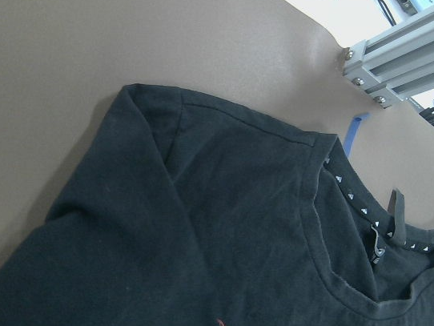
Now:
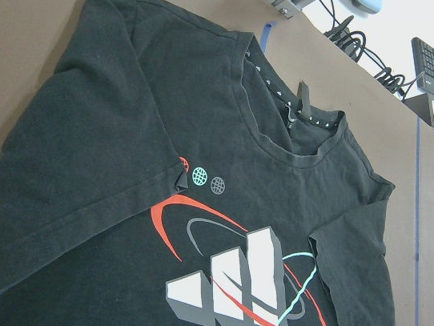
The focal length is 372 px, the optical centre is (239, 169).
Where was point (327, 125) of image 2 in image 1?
[425, 249]
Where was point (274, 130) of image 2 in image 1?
[353, 267]
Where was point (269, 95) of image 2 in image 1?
[350, 218]
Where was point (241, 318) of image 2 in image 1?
out of view
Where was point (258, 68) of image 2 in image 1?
[338, 178]
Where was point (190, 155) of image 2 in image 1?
[231, 315]
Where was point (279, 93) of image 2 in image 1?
[363, 210]
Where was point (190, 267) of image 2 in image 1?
out of view
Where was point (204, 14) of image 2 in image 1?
[273, 110]
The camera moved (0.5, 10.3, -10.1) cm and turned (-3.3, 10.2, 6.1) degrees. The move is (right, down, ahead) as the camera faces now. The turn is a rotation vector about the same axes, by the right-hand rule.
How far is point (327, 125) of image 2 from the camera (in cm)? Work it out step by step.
Same point in image 1: (425, 249)
Lens distortion: small
Without the rotation = (425, 249) rotated by (3.3, -10.2, -6.1) degrees = (353, 207)
Shift in y = 207 - 125 = 82 px
Pixels from centre = 207 - 169 = 38 px
Depth = (focal length · move down - pixels from centre · move ahead) / shift = (372 · 10.3 - 38 · (-10.1)) / 82 = (3831.6 - (-383.8)) / 82 = 4215.4 / 82 = 51.4 cm
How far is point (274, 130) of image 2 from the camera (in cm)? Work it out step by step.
Same point in image 1: (353, 267)
Lens distortion: small
Without the rotation = (353, 267) rotated by (3.3, -10.2, -6.1) degrees = (291, 233)
Shift in y = 233 - 130 = 103 px
Pixels from centre = 233 - 169 = 64 px
Depth = (focal length · move down - pixels from centre · move ahead) / shift = (372 · 10.3 - 64 · (-10.1)) / 103 = (3831.6 - (-646.4)) / 103 = 4478 / 103 = 43.5 cm
